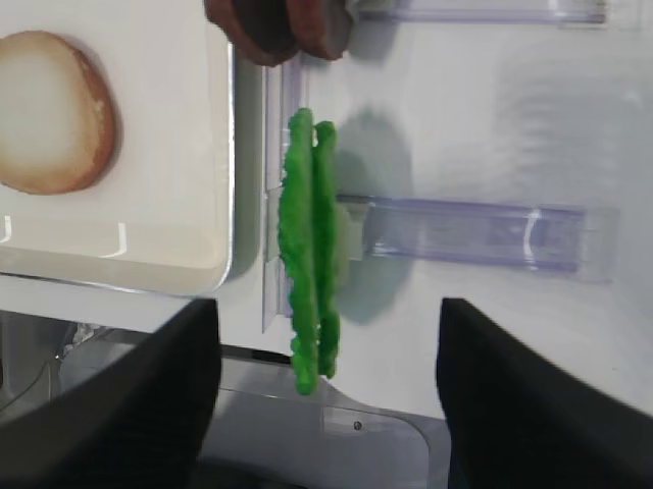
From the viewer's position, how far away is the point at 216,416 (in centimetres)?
59.2

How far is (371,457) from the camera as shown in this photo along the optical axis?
22.34 inches

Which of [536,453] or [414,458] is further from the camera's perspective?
[414,458]

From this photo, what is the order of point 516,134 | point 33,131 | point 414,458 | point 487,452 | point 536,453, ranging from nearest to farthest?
point 536,453
point 487,452
point 516,134
point 33,131
point 414,458

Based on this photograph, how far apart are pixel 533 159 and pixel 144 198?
0.226 m

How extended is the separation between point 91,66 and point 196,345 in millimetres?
254

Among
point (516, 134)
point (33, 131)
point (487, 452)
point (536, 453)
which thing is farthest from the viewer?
point (33, 131)

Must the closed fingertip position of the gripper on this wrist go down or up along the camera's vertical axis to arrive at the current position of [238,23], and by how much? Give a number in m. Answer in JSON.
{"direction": "up", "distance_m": 0.107}

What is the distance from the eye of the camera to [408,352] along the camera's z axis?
0.296 meters

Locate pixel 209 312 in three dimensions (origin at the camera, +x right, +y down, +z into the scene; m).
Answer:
(-0.027, 0.019, 0.111)

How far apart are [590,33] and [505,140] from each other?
6.3cm

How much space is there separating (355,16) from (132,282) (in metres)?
0.196

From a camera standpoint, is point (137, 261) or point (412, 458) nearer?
point (137, 261)

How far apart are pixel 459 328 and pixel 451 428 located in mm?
25

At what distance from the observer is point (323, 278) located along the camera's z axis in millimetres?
200

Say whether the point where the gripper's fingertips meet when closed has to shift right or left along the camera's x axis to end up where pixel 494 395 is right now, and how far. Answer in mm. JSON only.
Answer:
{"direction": "right", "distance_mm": 29}

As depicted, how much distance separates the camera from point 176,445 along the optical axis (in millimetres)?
93

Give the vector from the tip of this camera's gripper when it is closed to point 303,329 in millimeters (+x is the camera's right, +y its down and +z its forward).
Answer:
(-9, 13, 67)

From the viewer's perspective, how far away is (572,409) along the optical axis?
72 mm

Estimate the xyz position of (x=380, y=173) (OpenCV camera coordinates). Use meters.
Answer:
(0.029, -0.031, 0.280)

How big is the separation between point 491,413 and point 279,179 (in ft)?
0.724

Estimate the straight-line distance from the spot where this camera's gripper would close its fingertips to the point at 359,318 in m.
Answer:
0.179

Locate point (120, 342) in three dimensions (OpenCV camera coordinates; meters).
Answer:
(-0.258, 0.141, 0.620)

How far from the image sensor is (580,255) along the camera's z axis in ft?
0.870

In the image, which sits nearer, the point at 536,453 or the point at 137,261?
the point at 536,453

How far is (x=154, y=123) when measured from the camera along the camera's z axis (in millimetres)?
299

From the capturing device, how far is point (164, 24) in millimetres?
289
